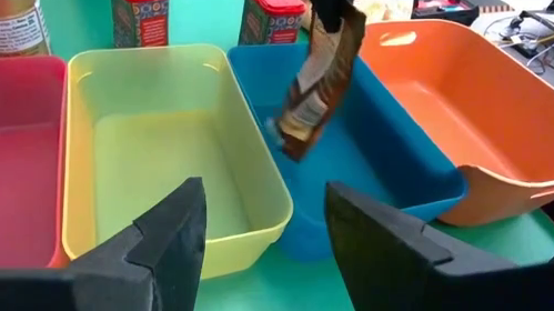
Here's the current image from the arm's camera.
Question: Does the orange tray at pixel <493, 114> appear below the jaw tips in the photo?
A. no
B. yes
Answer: A

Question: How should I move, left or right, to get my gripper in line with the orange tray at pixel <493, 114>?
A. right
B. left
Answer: A

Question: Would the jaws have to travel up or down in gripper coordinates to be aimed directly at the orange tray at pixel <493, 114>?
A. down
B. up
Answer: A

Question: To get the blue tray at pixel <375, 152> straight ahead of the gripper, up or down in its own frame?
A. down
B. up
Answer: A

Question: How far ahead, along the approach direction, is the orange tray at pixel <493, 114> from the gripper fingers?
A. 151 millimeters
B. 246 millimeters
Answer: B

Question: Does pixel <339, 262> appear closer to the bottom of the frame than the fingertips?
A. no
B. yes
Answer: B

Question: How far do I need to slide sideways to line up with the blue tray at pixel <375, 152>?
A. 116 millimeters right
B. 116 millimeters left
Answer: A

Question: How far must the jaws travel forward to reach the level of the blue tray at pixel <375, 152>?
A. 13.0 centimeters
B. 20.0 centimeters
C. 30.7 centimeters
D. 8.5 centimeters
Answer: B

